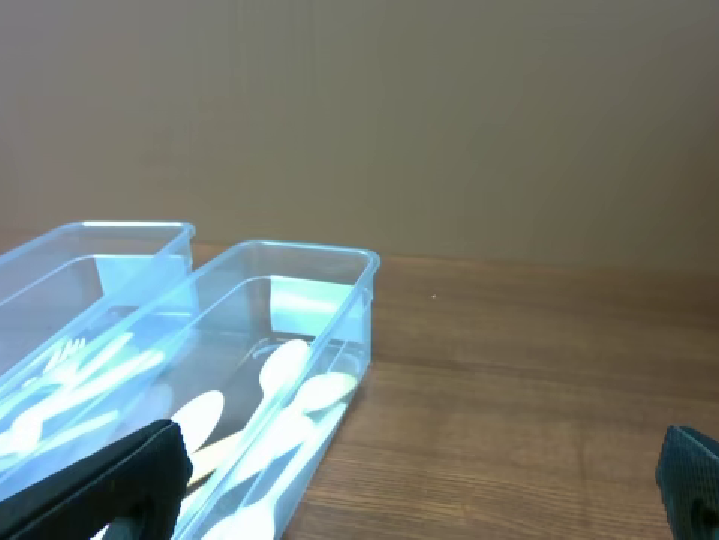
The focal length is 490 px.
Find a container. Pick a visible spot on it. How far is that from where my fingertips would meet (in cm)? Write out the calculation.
Where the fingertips would meet: pixel (421, 447), depth: about 9.5 cm
Container: pixel (42, 299), depth: about 42.9 cm
Ahead = object depth - fingertip depth = 42.9 - 9.5 = 33.4 cm
Right of the fingertips: about -33.8 cm
Down from the fingertips: about -0.7 cm
Straight-line distance = sqrt(ahead^2 + right^2 + down^2) = sqrt(33.4^2 + (-33.8)^2 + (-0.7)^2) = 47.5 cm
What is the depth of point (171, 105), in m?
0.600
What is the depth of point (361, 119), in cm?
57.5
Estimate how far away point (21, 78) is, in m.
0.611
